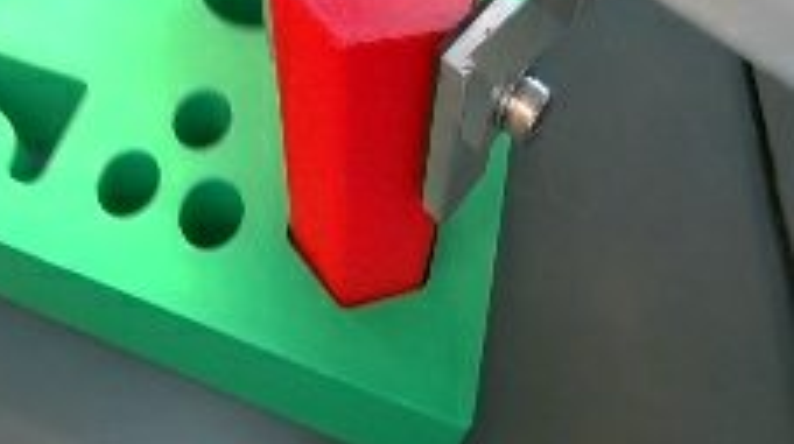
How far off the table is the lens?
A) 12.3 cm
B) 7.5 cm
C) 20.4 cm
C
